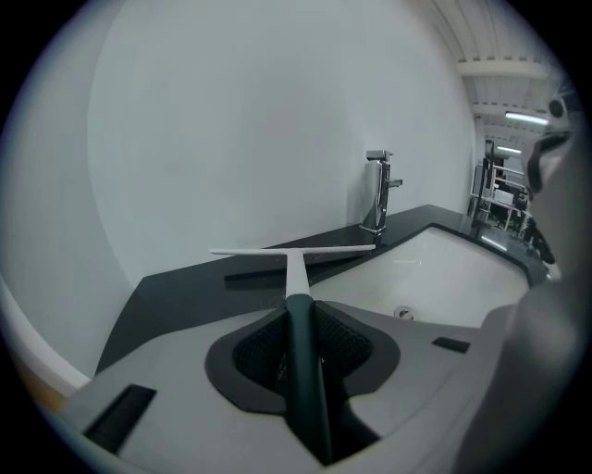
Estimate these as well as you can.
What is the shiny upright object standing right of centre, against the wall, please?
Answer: It is a chrome faucet.
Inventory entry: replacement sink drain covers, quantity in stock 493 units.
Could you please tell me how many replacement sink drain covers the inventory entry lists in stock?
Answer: The entry lists 493 units in stock.
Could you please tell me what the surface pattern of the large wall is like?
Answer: Plain and smooth, with no pattern
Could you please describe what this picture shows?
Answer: A gripper holds a squeegee with a white head and dark green handle over a black countertop with a white sink and a chrome faucet, against a plain pale wall.
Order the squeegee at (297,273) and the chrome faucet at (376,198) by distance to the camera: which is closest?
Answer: squeegee
